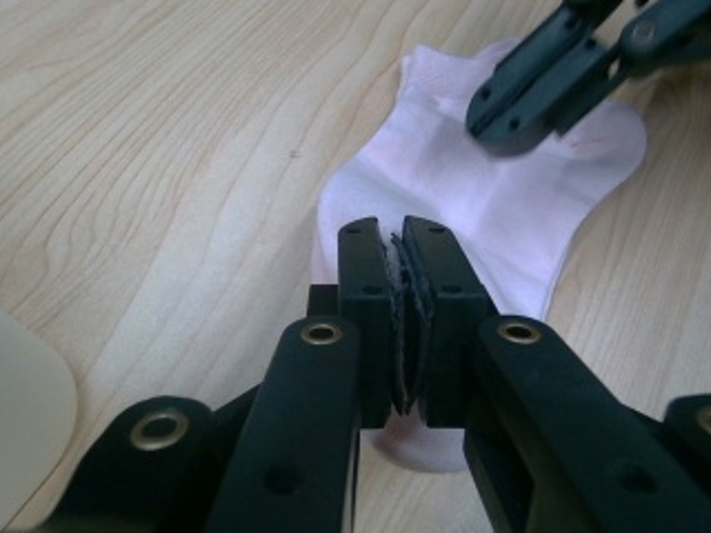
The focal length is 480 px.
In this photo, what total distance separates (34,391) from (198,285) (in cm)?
5.8

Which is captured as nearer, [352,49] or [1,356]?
[1,356]

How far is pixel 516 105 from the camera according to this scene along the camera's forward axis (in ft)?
0.438

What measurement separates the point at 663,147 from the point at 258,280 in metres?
0.174

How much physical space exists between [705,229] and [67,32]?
0.922ft

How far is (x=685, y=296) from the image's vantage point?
168 millimetres

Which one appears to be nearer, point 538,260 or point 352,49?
point 538,260

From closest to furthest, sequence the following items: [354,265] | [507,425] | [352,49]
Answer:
[507,425] < [354,265] < [352,49]

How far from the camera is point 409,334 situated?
9.2 cm

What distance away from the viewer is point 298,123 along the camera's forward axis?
0.648ft

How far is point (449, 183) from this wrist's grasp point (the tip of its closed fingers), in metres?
0.081

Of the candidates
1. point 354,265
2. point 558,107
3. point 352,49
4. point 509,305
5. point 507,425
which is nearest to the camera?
point 507,425

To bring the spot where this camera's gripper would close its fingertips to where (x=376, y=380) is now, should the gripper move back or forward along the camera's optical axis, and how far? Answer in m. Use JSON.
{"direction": "back", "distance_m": 0.029}

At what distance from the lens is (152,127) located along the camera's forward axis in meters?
0.193

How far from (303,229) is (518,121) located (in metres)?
0.080

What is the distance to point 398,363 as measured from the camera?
0.092 meters

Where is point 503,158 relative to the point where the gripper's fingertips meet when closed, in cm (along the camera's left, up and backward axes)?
(-3.3, 3.3, -2.7)

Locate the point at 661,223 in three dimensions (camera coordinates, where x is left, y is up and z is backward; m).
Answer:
(-0.116, 0.016, -0.182)

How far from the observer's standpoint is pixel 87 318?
0.508ft

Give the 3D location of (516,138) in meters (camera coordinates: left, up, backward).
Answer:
(-0.045, 0.035, -0.133)

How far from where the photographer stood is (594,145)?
0.195 m

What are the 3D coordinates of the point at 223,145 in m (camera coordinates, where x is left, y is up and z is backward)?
(0.052, 0.048, -0.191)

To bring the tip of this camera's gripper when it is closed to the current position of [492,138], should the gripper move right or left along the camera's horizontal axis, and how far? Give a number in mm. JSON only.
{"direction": "right", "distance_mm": 28}

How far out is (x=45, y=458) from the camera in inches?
4.93

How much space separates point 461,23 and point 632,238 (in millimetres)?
130

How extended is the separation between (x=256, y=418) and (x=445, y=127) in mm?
156
